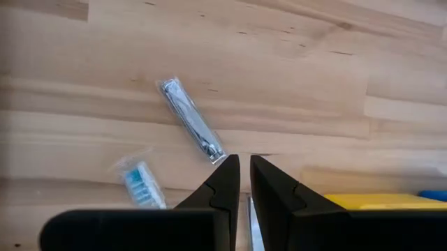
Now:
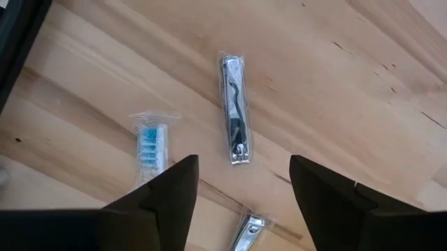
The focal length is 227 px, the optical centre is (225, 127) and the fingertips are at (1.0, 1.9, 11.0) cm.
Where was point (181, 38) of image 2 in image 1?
[119, 87]
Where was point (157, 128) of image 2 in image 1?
[137, 167]
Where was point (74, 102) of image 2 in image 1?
[53, 185]
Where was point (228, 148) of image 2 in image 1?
[204, 153]
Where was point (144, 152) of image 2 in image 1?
[137, 192]
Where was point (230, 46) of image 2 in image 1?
[162, 74]
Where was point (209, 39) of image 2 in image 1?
[142, 76]
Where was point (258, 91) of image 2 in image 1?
[203, 97]
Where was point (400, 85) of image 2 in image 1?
[305, 39]
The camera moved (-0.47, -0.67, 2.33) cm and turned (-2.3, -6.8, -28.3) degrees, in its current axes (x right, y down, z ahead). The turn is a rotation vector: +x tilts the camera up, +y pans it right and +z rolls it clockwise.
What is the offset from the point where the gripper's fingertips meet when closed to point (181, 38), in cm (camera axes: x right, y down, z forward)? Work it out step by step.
Same point in image 1: (119, 87)
Lens distortion: small
Without the rotation = (119, 87) rotated by (2.3, 6.8, 28.3) degrees = (180, 42)
Shift in y = 42 − 38 = 4 px, too small to triangulate
Estimated depth ≈ 14.9 cm
Right of the camera = (x − centre x) × depth ÷ focal length = (181 − 225) × 14.9 ÷ 227 = -2.9 cm
Down from the camera = (y − centre y) × depth ÷ focal length = (38 − 127) × 14.9 ÷ 227 = -5.8 cm
Offset = (right, down, depth) − fingertips = (-2.9, -5.8, 14.9) − (1.0, 1.9, 11.0) = (-3.9, -7.7, 3.9) cm
Between the fingers? no
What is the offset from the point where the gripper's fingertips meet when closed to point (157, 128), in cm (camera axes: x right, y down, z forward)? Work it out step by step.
Same point in image 1: (137, 167)
Lens distortion: small
Without the rotation = (137, 167) rotated by (2.3, 6.8, 28.3) degrees = (160, 119)
Shift in y = 119 − 128 = -9 px, too small to triangulate
Estimated depth ≈ 15.6 cm
Right of the camera = (x − centre x) × depth ÷ focal length = (157 − 225) × 15.6 ÷ 227 = -4.7 cm
Down from the camera = (y − centre y) × depth ÷ focal length = (128 − 127) × 15.6 ÷ 227 = 0.1 cm
Offset = (right, down, depth) − fingertips = (-4.7, 0.1, 15.6) − (1.0, 1.9, 11.0) = (-5.7, -1.8, 4.6) cm
Between the fingers? no
